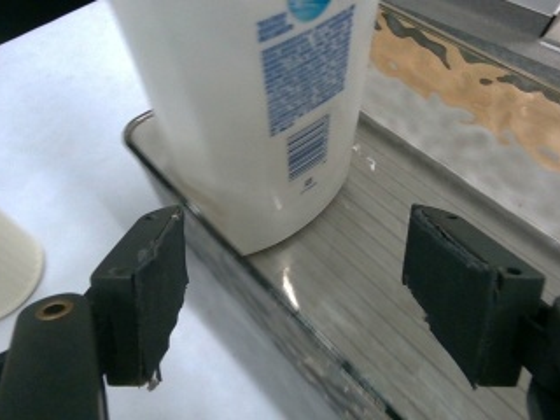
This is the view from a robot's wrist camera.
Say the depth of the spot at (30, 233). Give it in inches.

8.6 inches.

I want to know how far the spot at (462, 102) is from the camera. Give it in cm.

20.2 centimeters.

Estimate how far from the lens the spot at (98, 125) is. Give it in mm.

266 millimeters.

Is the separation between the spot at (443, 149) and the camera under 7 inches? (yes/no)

No.

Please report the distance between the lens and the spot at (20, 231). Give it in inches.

7.7 inches.

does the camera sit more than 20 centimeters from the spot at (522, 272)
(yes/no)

No.

